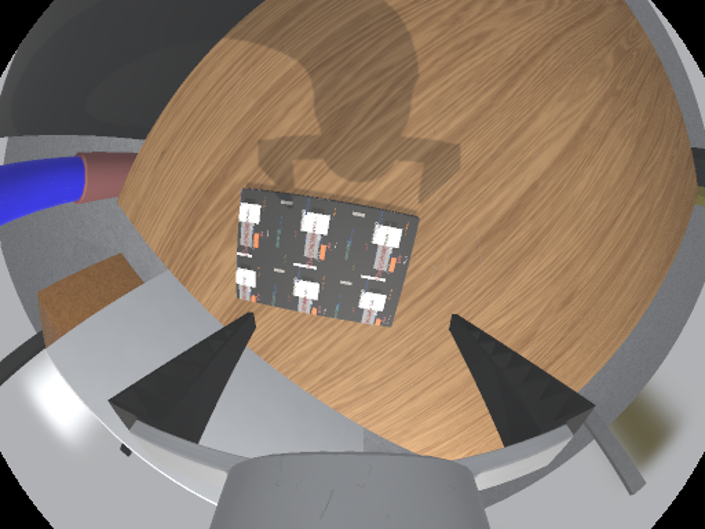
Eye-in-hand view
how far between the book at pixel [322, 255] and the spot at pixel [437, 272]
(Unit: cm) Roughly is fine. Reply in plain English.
approx 13 centimeters
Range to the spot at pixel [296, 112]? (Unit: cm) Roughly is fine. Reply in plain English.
It's roughly 22 centimeters from the lens.
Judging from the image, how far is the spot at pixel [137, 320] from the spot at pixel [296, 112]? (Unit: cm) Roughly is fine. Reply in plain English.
Best guess: 62 centimeters.
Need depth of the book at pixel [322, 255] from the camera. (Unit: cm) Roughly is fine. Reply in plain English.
Maybe 25 centimeters.
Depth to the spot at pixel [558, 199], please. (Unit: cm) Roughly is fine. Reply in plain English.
It's about 23 centimeters away.
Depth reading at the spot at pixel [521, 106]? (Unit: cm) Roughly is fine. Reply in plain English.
20 centimeters, roughly.
